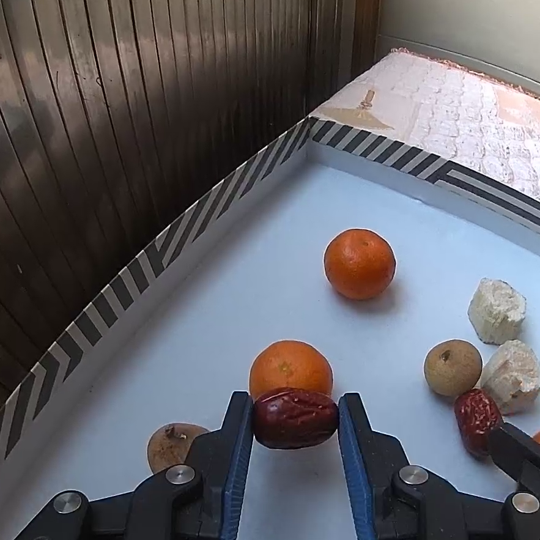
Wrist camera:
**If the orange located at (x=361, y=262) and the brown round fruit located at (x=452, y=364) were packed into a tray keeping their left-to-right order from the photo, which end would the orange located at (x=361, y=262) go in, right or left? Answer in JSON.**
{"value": "left"}

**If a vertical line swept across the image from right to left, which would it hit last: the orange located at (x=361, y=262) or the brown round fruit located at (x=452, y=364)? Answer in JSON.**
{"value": "the orange"}

